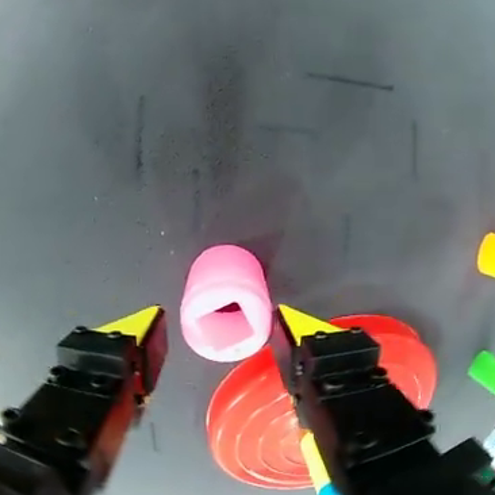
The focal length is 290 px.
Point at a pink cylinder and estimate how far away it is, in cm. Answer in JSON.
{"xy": [225, 303], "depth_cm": 9.9}
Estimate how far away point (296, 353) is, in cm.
7.8
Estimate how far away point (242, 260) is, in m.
0.129
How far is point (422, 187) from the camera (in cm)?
14.0
